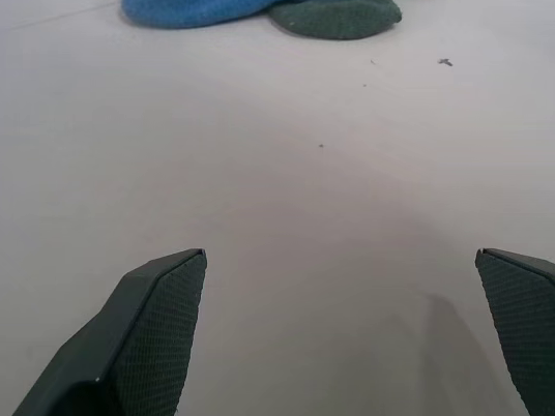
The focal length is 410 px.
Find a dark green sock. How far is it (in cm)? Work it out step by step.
Location: (360, 16)
Edge pixels: (281, 26), (398, 9)
Size in pixels = sqrt((398 - 281)**2 + (26 - 9)**2) = 118 px
Actual size ~ 6.8 cm
Depth = focal length * actual size / size in pixels = 410 * 6.8 / 118 = 23.6 cm
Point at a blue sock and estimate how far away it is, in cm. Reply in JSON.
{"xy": [172, 5], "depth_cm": 24.0}
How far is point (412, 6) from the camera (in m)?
0.26
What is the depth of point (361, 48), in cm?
22.2
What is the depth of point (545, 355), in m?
0.07
